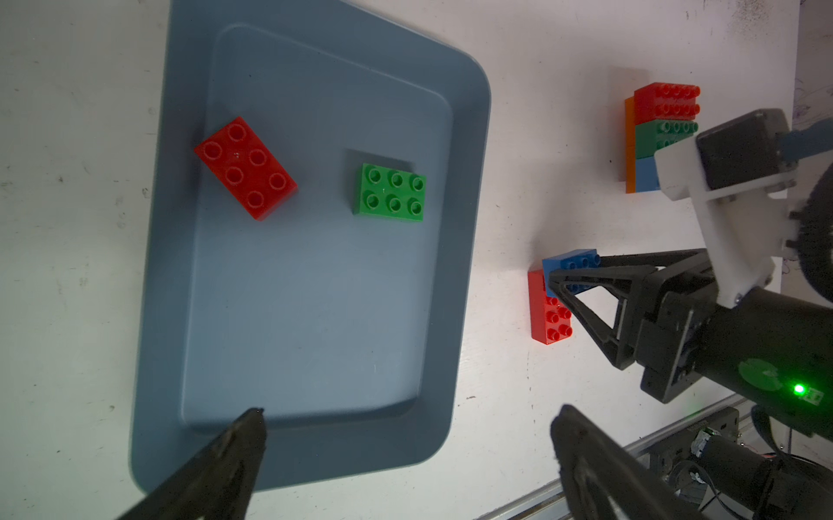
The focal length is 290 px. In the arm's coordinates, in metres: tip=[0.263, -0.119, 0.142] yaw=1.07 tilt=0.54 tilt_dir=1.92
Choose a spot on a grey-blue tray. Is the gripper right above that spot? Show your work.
Grey-blue tray: at (315, 315)
Where the gripper would land: (346, 315)
Error right in the image ≈ -0.022 m
Error up in the image ≈ 0.002 m
Image right, in the arm's axes = (cos(yaw), sin(yaw)) = (cos(1.07), sin(1.07)) = (0.480, 0.877)
Image up, in the arm's axes = (-sin(yaw), cos(yaw)) = (-0.877, 0.480)
Move = error right · image right + error up · image up = -0.022 · (0.480, 0.877) + 0.002 · (-0.877, 0.480) = (-0.012, -0.018) m
New position = tip + move = (0.263, -0.119) + (-0.012, -0.018) = (0.251, -0.137) m
Distance to move = √((-0.012)² + (-0.018)²) = 0.022 m
Lined up (within 0.02 m)? 0.022 ≥ 0.02, so no
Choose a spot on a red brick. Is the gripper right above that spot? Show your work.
Red brick: at (246, 167)
Where the gripper would land: (346, 315)
Error right in the image ≈ -0.059 m
Error up in the image ≈ 0.094 m
Image right, in the arm's axes = (cos(yaw), sin(yaw)) = (cos(1.07), sin(1.07)) = (0.480, 0.877)
Image up, in the arm's axes = (-sin(yaw), cos(yaw)) = (-0.877, 0.480)
Move = error right · image right + error up · image up = -0.059 · (0.480, 0.877) + 0.094 · (-0.877, 0.480) = (-0.111, -0.007) m
New position = tip + move = (0.263, -0.119) + (-0.111, -0.007) = (0.152, -0.126) m
Distance to move = √((-0.111)² + (-0.007)²) = 0.111 m
Lined up (within 0.02 m)? 0.111 ≥ 0.02, so no
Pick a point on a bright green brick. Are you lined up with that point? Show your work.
Bright green brick: at (391, 193)
Where the gripper would land: (346, 315)
Error right in the image ≈ 0.030 m
Error up in the image ≈ 0.083 m
Image right, in the arm's axes = (cos(yaw), sin(yaw)) = (cos(1.07), sin(1.07)) = (0.480, 0.877)
Image up, in the arm's axes = (-sin(yaw), cos(yaw)) = (-0.877, 0.480)
Move = error right · image right + error up · image up = 0.030 · (0.480, 0.877) + 0.083 · (-0.877, 0.480) = (-0.058, 0.066) m
New position = tip + move = (0.263, -0.119) + (-0.058, 0.066) = (0.205, -0.053) m
Distance to move = √((-0.058)² + 0.066²) = 0.088 m
Lined up (within 0.02 m)? 0.088 ≥ 0.02, so no
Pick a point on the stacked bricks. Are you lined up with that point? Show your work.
Stacked bricks: at (654, 139)
Where the gripper would land: (346, 315)
Error right in the image ≈ 0.296 m
Error up in the image ≈ 0.143 m
Image right, in the arm's axes = (cos(yaw), sin(yaw)) = (cos(1.07), sin(1.07)) = (0.480, 0.877)
Image up, in the arm's axes = (-sin(yaw), cos(yaw)) = (-0.877, 0.480)
Move = error right · image right + error up · image up = 0.296 · (0.480, 0.877) + 0.143 · (-0.877, 0.480) = (0.017, 0.328) m
New position = tip + move = (0.263, -0.119) + (0.017, 0.328) = (0.280, 0.209) m
Distance to move = √(0.017² + 0.328²) = 0.328 m
Lined up (within 0.02 m)? 0.328 ≥ 0.02, so no
